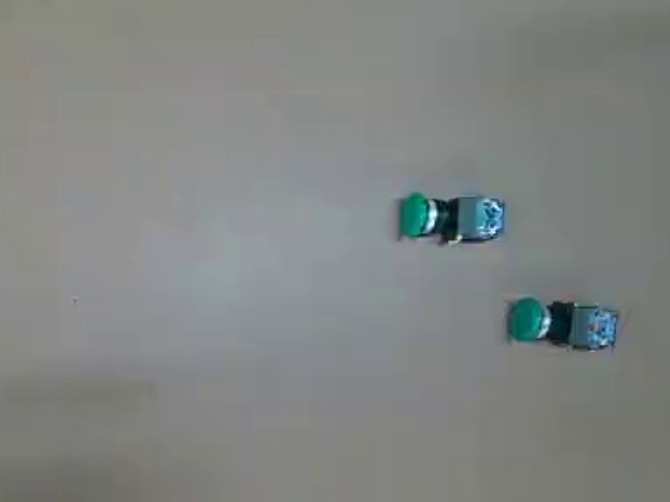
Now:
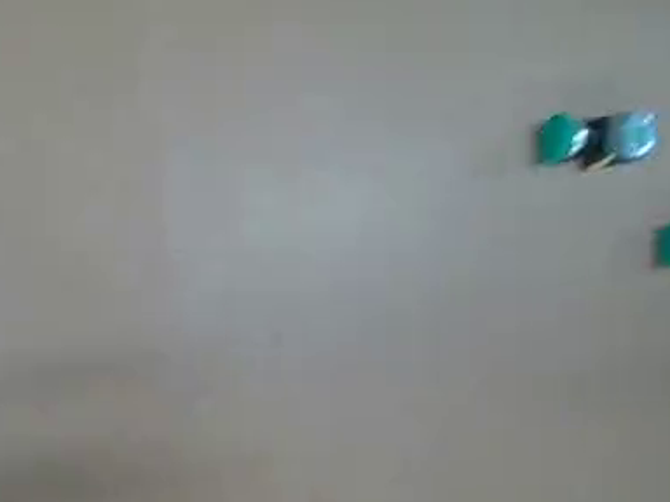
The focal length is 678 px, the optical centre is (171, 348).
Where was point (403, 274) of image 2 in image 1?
[269, 331]
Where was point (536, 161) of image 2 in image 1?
[399, 234]
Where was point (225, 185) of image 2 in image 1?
[105, 237]
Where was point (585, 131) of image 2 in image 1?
[436, 210]
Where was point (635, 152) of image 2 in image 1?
[483, 232]
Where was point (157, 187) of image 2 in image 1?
[41, 234]
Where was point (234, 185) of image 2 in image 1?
[113, 237]
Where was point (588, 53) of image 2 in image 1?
[449, 138]
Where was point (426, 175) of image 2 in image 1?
[295, 240]
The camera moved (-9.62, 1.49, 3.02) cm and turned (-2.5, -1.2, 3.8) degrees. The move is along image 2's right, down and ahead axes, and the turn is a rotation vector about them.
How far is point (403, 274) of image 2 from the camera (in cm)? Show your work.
Same point in image 1: (269, 331)
Lens distortion: small
Without the rotation = (269, 331) rotated by (2.5, 1.2, -3.8) degrees = (281, 294)
Parallax in x = 281 - 403 = -122 px
Pixels from centre = 281 - 171 = 110 px
Depth = (focal length * move right - pixels from centre * move ahead) / parallax = (678 * (-9.62) - 110 * 3.02) / (-122) = (-6522.36 - 332.2) / (-122) = -6854.56 / (-122) = 56.2 cm
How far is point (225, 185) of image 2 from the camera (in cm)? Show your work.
Same point in image 1: (105, 237)
Lens distortion: small
Without the rotation = (105, 237) rotated by (2.5, 1.2, -3.8) degrees = (111, 211)
Parallax in x = 111 - 225 = -114 px
Pixels from centre = 111 - 171 = -60 px
Depth = (focal length * move right - pixels from centre * move ahead) / parallax = (678 * (-9.62) - (-60) * 3.02) / (-114) = (-6522.36 - (-181.2)) / (-114) = -6341.16 / (-114) = 55.6 cm
